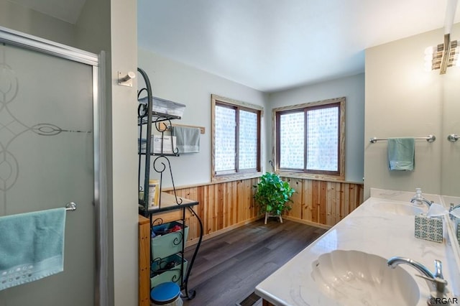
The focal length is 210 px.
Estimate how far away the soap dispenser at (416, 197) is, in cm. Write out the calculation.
Edge pixels: (417, 187), (417, 205)
Actual size ≈ 14.7 cm
Size in the image = 205 - 187 = 18 px
Depth = focal length * actual size / size in the image = 210 * 14.7 / 18 = 171.5 cm
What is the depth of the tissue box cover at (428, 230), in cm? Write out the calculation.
Edge pixels: (414, 228), (443, 228)
Actual size ≈ 17.0 cm
Size in the image = 443 - 414 = 29 px
Depth = focal length * actual size / size in the image = 210 * 17.0 / 29 = 123.1 cm
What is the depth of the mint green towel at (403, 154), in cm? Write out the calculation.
Edge pixels: (401, 137), (401, 170)
Actual size ≈ 33.4 cm
Size in the image = 170 - 137 = 33 px
Depth = focal length * actual size / size in the image = 210 * 33.4 / 33 = 212.5 cm
